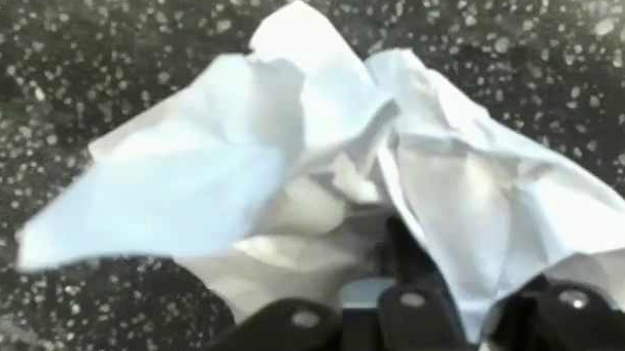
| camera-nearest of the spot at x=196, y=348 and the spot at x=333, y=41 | spot at x=333, y=41 |
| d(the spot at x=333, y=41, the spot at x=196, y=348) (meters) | 0.09 |
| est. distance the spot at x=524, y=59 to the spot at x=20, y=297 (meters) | 0.14 |
